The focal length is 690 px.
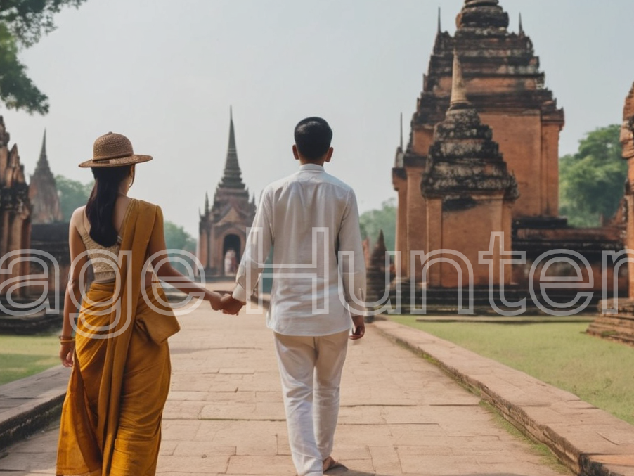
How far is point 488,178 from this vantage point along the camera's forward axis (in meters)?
15.7

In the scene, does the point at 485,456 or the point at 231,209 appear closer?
the point at 485,456

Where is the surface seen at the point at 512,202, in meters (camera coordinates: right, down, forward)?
(4.46, -0.81, 16.06)

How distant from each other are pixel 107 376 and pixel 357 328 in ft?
3.83

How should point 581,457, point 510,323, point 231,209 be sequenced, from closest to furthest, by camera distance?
1. point 581,457
2. point 510,323
3. point 231,209

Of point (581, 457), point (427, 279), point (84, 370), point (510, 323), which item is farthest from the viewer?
point (427, 279)

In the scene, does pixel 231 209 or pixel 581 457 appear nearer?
pixel 581 457

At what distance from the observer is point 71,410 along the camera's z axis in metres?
2.48

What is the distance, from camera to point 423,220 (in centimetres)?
2057

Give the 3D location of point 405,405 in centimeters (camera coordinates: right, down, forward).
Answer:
(63, 120, 489)

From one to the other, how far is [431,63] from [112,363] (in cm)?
2010

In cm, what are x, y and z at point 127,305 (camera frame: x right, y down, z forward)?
(-71, 25, 255)

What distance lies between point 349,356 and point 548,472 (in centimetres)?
460

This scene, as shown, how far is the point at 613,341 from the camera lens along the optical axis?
8.70 m

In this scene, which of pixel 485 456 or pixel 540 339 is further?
pixel 540 339

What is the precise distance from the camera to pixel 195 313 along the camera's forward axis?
1831cm

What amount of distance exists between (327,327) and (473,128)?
1404cm

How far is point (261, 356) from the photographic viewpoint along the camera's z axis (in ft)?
25.9

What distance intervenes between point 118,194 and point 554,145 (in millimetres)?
19695

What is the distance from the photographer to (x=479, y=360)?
6377 mm

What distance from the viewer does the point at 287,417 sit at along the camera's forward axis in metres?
2.95

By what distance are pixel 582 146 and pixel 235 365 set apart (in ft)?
160

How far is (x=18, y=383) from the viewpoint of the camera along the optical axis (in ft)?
16.8
